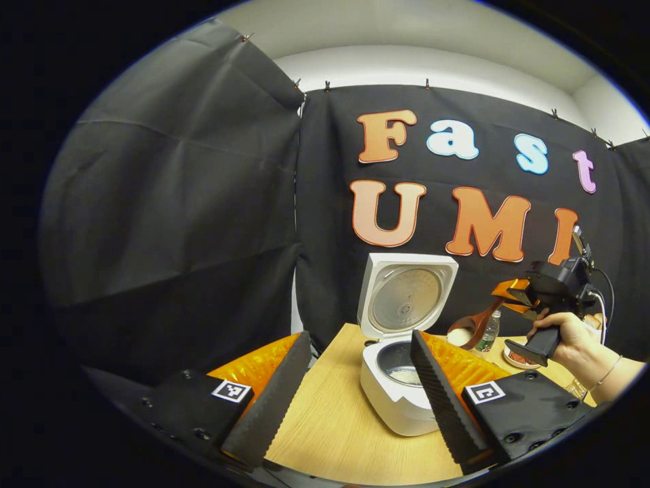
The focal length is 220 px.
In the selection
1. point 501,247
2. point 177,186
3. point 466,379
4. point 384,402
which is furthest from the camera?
point 501,247

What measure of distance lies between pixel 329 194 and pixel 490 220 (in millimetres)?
721

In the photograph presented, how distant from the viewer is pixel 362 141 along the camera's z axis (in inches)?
34.54

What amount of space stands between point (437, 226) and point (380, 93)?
0.797 metres

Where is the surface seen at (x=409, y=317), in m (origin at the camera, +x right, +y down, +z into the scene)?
(0.218, 0.221, 0.506)

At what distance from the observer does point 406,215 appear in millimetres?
817

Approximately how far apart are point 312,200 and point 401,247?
1.570ft

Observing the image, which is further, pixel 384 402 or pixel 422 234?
pixel 422 234

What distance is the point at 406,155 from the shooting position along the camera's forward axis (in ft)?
2.604

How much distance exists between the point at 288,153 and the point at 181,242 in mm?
701

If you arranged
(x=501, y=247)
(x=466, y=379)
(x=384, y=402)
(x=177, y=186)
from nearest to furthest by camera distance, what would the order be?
(x=466, y=379) → (x=384, y=402) → (x=177, y=186) → (x=501, y=247)

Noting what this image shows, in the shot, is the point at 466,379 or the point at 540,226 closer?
the point at 466,379

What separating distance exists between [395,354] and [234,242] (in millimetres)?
624

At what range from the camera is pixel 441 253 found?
764 mm

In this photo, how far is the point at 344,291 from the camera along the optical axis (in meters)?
1.006

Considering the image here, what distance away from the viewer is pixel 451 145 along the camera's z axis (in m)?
0.696

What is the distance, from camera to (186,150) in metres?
0.470

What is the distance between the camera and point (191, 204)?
51.8 cm

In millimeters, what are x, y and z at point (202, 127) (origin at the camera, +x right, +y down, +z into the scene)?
(-394, -398, 494)

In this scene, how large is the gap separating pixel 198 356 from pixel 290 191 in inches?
34.29

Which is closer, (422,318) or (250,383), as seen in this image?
(250,383)

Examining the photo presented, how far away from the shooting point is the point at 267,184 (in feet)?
2.746

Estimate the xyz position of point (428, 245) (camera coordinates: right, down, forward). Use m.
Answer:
(0.409, 0.004, 0.785)
